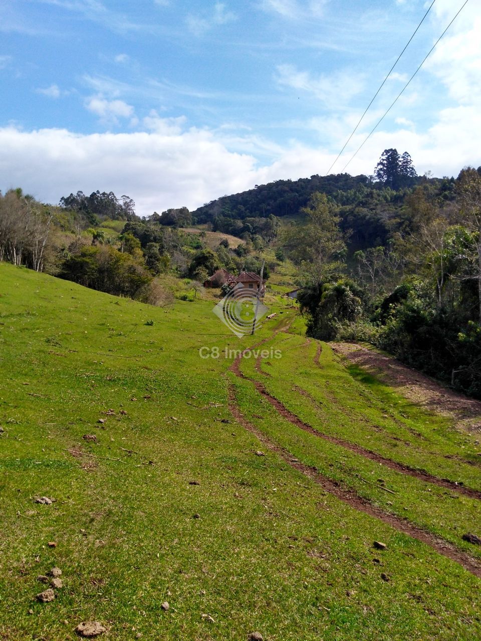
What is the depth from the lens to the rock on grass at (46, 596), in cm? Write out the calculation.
Edge pixels: (36, 600), (54, 590)
True size parallel to the image plane ≈ 27.8 cm
Size in the image = √((54 − 36)² + (600 − 590)²) = 21 px
Focal length ≈ 370 px
Distance = focal length × true size ÷ size in the image = 370 × 27.8 ÷ 21 = 489.8 cm
